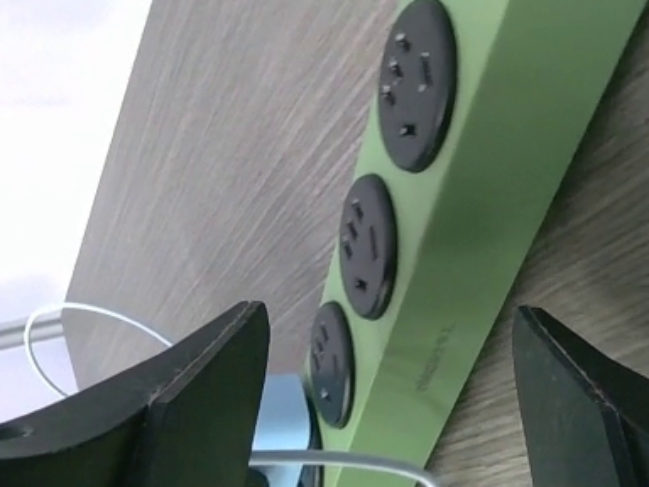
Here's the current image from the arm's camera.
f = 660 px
Question: Work out which of pixel (215, 256) and pixel (284, 398) is closer to the camera.
Answer: pixel (284, 398)

Question: Work out which of pixel (16, 349) and pixel (553, 180) is closer to the camera.
Answer: pixel (553, 180)

Question: Work out which of pixel (63, 122) and pixel (406, 98) is closer to the camera.
Answer: pixel (406, 98)

Question: what is distance of pixel (105, 259) to the camera
Report lengths in centimetres. Leave out the unit.
Answer: 60.0

Question: Pixel (105, 259) is how far from pixel (284, 398) (centimetres)? Leave out the unit.
Answer: 42.6

